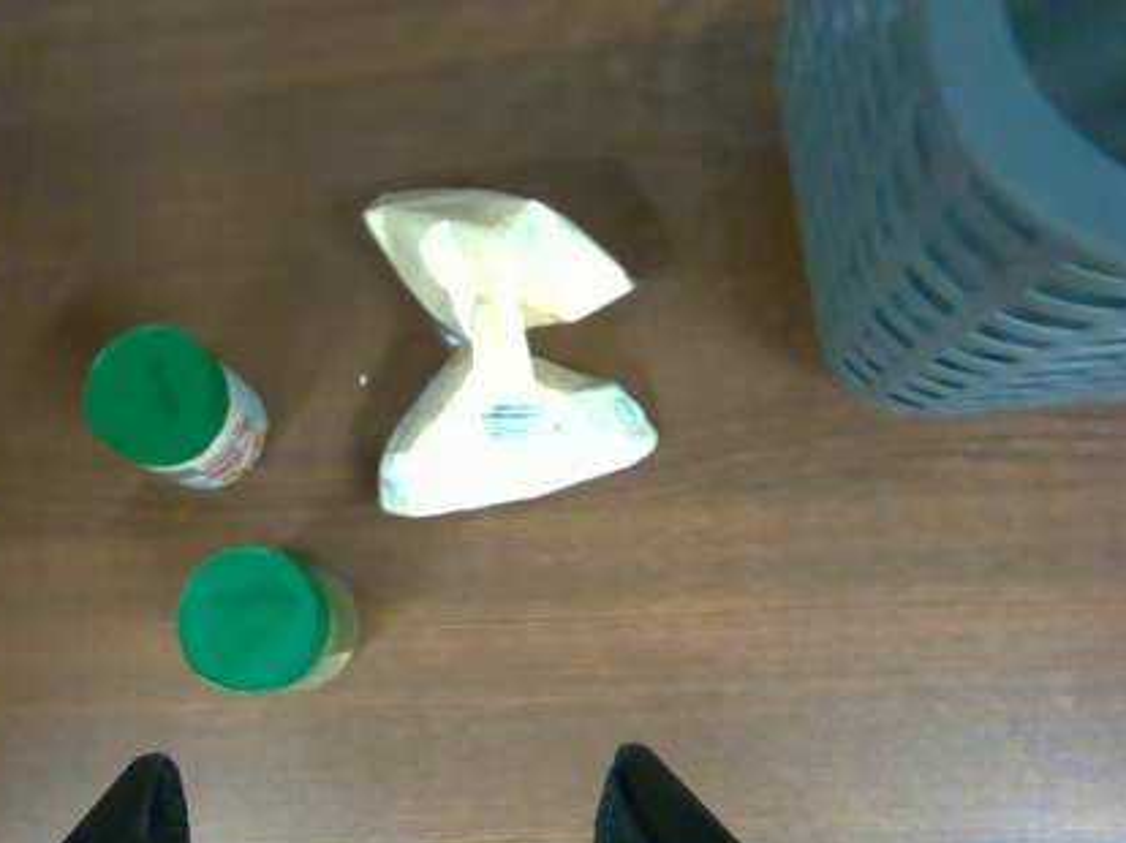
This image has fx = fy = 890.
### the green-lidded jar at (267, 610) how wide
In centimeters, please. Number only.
8.8

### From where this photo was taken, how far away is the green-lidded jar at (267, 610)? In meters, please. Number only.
0.393

